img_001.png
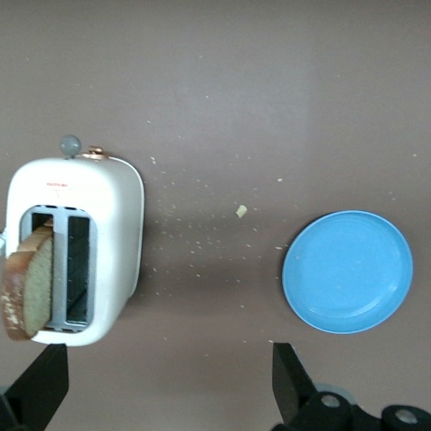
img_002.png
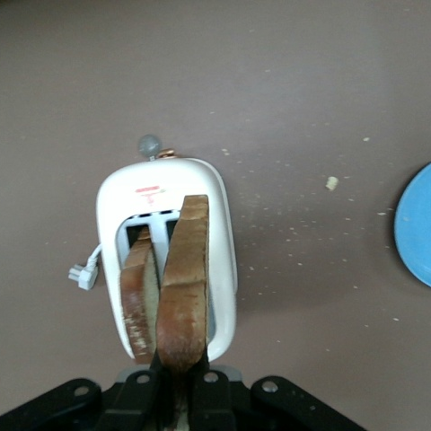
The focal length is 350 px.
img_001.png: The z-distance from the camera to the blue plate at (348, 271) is 21.6 inches.
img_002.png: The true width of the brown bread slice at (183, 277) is 0.7 inches.
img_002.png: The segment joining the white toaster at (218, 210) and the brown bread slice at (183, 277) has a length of 8.8 inches.
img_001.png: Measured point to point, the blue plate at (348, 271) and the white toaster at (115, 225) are 14.7 inches apart.
